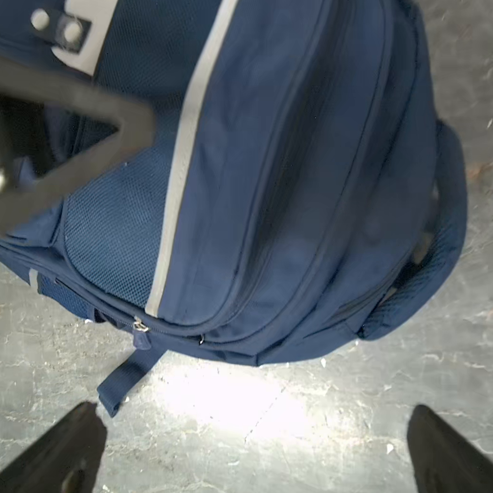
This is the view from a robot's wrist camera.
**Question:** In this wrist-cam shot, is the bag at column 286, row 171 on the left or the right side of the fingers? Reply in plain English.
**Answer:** Right, I think.

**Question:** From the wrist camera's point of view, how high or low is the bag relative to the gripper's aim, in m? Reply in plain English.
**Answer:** Just 0.036 meters up.

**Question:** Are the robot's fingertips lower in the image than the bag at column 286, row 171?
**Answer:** Yes.

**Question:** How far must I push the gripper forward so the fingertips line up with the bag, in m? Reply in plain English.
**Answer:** 0.112 meters in the pointing direction.

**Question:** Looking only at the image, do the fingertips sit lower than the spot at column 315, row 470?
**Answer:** No.

